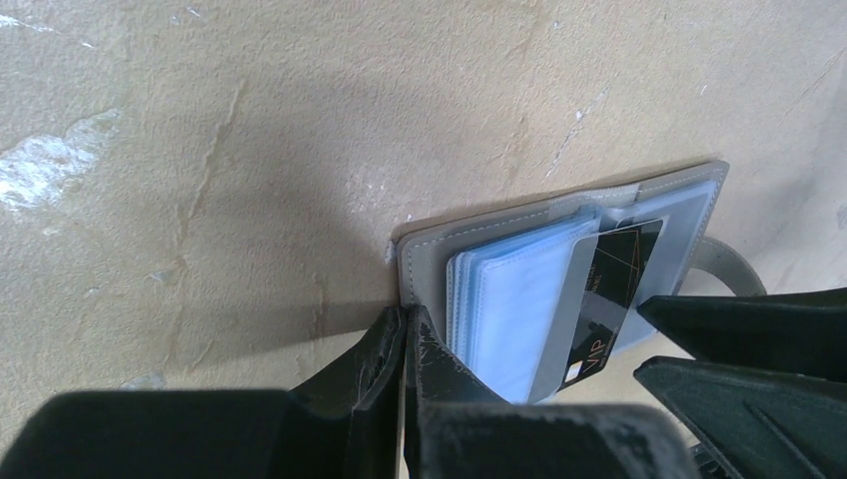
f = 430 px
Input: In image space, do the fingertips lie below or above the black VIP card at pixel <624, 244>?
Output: below
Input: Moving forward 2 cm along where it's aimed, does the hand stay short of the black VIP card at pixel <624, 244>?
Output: yes
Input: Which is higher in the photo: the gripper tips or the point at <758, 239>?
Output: the point at <758, 239>
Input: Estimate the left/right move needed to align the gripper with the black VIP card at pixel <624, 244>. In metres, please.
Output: right: 0.087 m
